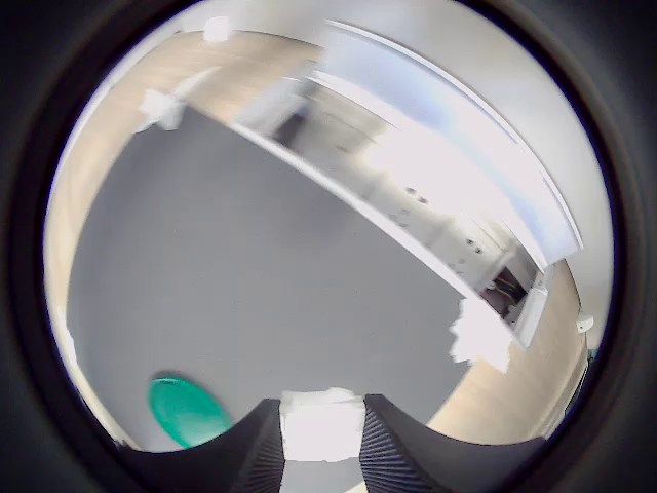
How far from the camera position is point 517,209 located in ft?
0.687

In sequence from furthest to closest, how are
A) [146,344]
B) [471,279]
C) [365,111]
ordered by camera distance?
[471,279] > [365,111] > [146,344]

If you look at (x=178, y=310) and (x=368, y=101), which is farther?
(x=368, y=101)

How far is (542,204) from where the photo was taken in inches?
6.93

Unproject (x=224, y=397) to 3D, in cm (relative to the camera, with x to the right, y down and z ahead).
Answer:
(-7.9, 10.7, 17.3)

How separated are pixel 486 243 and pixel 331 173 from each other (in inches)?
7.97

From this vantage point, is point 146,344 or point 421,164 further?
point 421,164

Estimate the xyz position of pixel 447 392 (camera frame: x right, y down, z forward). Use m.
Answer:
(0.095, 0.113, 0.190)

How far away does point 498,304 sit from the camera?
1.126 ft

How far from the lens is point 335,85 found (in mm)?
222

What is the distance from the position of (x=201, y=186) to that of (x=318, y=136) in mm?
166

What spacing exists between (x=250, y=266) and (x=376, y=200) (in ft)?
0.585

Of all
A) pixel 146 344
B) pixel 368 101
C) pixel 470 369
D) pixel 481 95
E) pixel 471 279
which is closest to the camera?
pixel 481 95

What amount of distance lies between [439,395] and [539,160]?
21.1 centimetres

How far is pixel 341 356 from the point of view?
7.37 inches

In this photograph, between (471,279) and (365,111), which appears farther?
(471,279)

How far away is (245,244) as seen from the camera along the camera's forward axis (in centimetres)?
19.1

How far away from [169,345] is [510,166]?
306 mm

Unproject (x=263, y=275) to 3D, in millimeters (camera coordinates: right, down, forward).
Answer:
(-45, 14, 189)

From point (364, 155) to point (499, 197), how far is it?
15.7 cm

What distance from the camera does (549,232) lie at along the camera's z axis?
19.0 cm

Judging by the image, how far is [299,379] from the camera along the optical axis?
182mm

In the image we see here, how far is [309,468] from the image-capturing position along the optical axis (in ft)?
0.554
